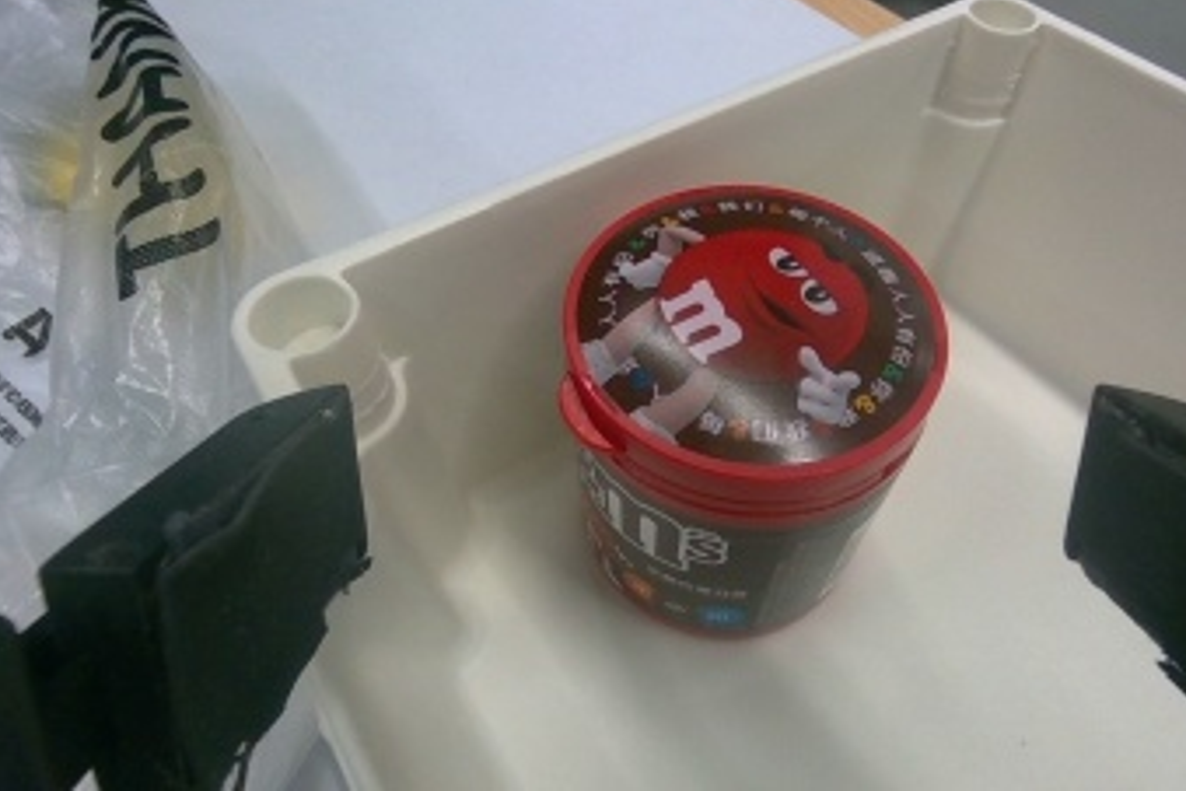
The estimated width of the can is 59 mm.
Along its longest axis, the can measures 89 mm.
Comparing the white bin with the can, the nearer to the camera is the can.
